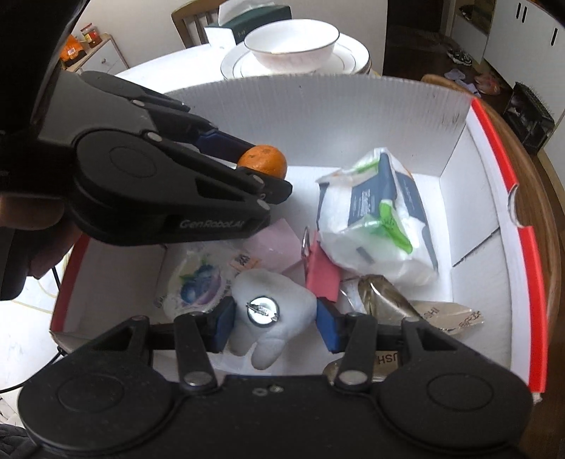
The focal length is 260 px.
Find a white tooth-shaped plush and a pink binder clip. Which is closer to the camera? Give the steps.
White tooth-shaped plush: pixel (272, 318), depth ≈ 12.4 cm
Pink binder clip: pixel (320, 272), depth ≈ 17.7 cm
Depths: 12.4 < 17.7
Closer to the camera: white tooth-shaped plush
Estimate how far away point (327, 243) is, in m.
0.15
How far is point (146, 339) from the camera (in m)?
0.07
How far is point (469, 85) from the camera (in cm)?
129.8
